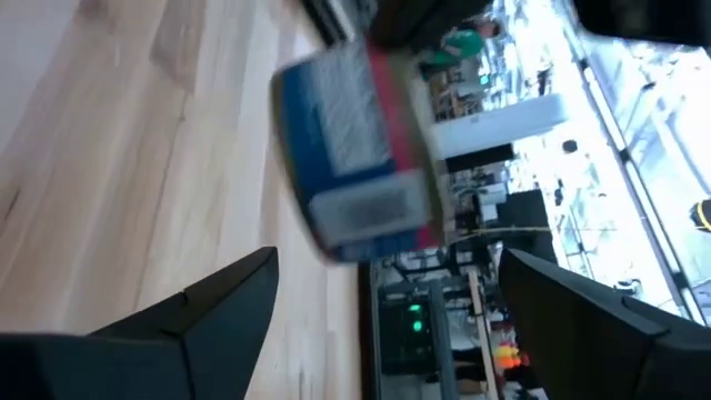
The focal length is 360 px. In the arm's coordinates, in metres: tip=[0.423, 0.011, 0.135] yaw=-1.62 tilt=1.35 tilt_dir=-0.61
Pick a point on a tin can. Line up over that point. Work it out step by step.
Tin can: pixel (363, 171)
Spot straight below the gripper: (61, 321)
Error right in the picture ≈ -0.020 m, ignoring height (the point only appears right of the landing spot because of the viewpoint)
Error up in the picture ≈ 0.021 m
Picture right, in the arm's axes = (cos(yaw), sin(yaw)) = (cos(-1.62), sin(-1.62)) = (-0.049, -0.999)
Picture up, in the arm's axes = (-sin(yaw), cos(yaw)) = (0.999, -0.049)
Move = error right × picture right + error up × picture up = -0.020 × (-0.049, -0.999) + 0.021 × (0.999, -0.049) = (0.022, 0.019) m
Target = tip + move = (0.423, 0.011) + (0.022, 0.019) = (0.445, 0.030) m
Length of the move = √(0.022² + 0.019²) = 0.029 m
Lined up before the move (within 0.02 m)? 0.029 ≥ 0.02, so no
